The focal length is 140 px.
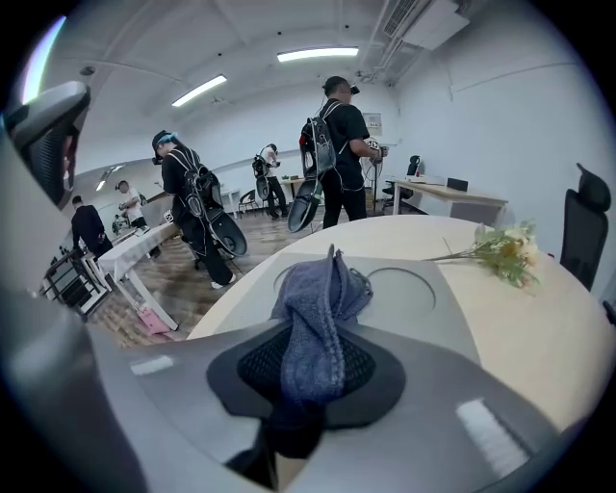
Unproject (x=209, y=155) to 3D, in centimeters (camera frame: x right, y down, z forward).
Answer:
(-287.0, -261.0, 332.2)

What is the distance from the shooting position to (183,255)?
2104 mm

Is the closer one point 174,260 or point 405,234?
point 405,234

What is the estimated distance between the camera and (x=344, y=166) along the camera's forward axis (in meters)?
0.898

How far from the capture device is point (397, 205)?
1820 millimetres

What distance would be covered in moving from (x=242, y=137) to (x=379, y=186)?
3884 mm

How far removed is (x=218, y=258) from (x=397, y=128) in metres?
4.636

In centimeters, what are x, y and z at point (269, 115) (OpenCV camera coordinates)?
(-98.6, -327.6, 284.5)

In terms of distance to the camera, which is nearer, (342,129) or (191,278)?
(342,129)

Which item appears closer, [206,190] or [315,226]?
[206,190]

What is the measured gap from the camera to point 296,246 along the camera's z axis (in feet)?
1.207

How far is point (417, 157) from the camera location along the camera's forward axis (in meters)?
2.158

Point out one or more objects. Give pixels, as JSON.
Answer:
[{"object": "box", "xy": [433, 294]}, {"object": "cloth", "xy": [318, 308]}]

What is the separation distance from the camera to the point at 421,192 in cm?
123.2

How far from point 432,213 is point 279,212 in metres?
3.385

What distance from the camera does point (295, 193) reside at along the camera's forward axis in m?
3.727

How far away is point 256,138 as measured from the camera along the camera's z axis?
315.4cm

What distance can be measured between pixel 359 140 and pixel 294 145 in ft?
10.386
